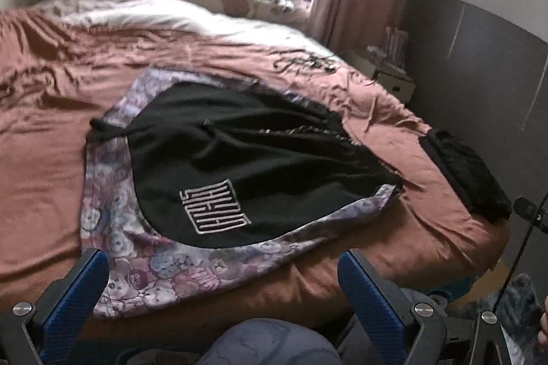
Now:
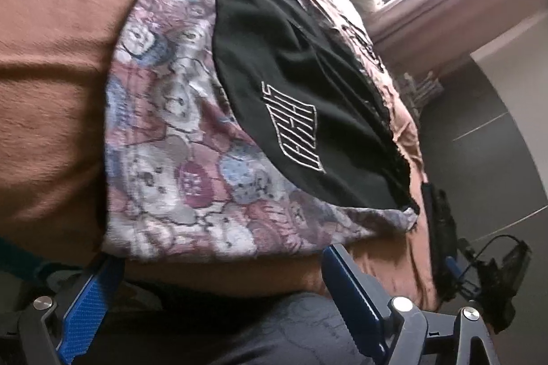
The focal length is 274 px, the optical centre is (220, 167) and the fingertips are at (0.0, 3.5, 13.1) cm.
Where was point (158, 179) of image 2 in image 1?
[117, 284]
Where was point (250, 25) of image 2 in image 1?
[159, 155]
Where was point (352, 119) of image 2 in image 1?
[276, 162]
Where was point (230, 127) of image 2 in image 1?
[151, 240]
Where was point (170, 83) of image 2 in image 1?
[111, 236]
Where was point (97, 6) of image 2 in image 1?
[65, 208]
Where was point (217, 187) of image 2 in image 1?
[149, 275]
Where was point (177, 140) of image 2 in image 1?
[121, 262]
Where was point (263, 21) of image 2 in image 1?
[169, 144]
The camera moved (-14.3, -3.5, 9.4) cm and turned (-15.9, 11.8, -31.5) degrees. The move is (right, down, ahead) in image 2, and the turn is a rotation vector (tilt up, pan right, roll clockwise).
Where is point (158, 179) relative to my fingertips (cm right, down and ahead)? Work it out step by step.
Match in image 1: (117, 284)
Lens distortion: too large to triangulate
Estimated depth ≈ 12.1 cm
Right of the camera = (x - centre x) · depth / focal length = (158 - 220) · 12.1 / 274 = -2.7 cm
Down from the camera = (y - centre y) · depth / focal length = (179 - 167) · 12.1 / 274 = 0.5 cm
From the fingertips = (right, down, depth) - fingertips = (-2.7, 0.5, 12.1) - (0.0, 3.5, 13.1) = (-2.7, -3.0, -1.0) cm
Would closing now pinch that exact spot? no
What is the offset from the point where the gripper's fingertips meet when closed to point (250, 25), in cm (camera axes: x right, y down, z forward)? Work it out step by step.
Match in image 1: (159, 155)
Lens distortion: large, but it mostly cancels out here
Without the rotation = (159, 155) rotated by (15.9, -11.8, 31.5) degrees = (132, 24)
Parallax in x = 132 - 250 = -118 px
Pixels from centre = 132 - 220 = -88 px
Depth = (focal length · move right - pixels from centre · move ahead) / parallax = (274 · (-14.3) - (-88) · 9.4) / (-118) = (-3918.2 - (-827.2)) / (-118) = -3091 / (-118) = 26.2 cm
Right of the camera ≈ 3.2 cm
Down from the camera ≈ -15.1 cm
From the fingertips = (right, down, depth) - fingertips = (3.2, -15.1, 26.2) - (0.0, 3.5, 13.1) = (3.2, -18.6, 13.1) cm
Would closing now pinch that exact spot? no
